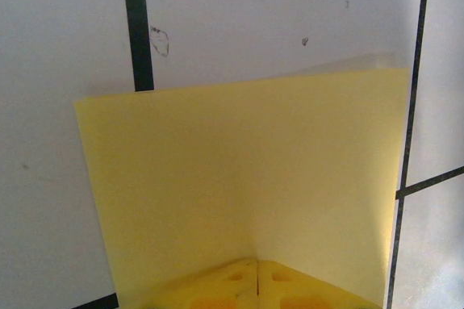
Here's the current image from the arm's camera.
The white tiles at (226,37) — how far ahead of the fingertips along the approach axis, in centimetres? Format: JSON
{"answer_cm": 0.9}
